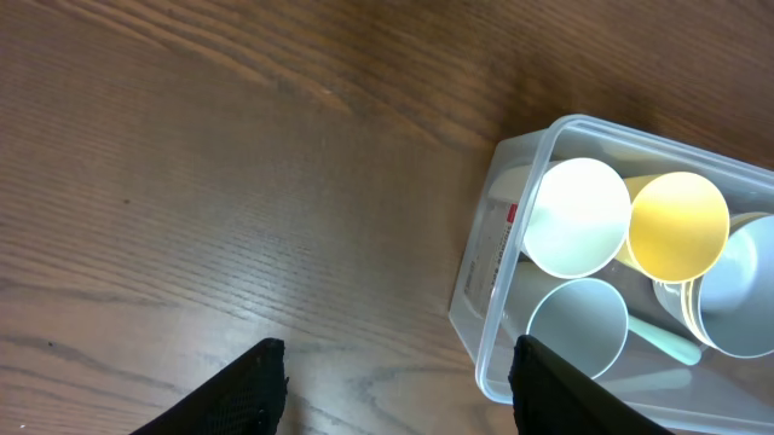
Should the jaws be shifted right to match up with the container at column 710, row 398? True or false?
True.

Range to the container, in cm? Roughly is fine.
35

